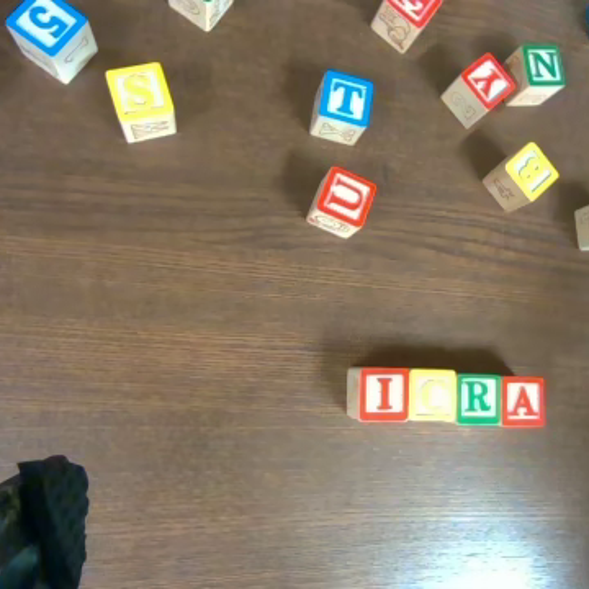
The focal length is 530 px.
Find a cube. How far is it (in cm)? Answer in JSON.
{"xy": [138, 84], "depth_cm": 29.3}
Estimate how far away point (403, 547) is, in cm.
33.5
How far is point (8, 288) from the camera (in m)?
0.29
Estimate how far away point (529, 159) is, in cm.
35.2
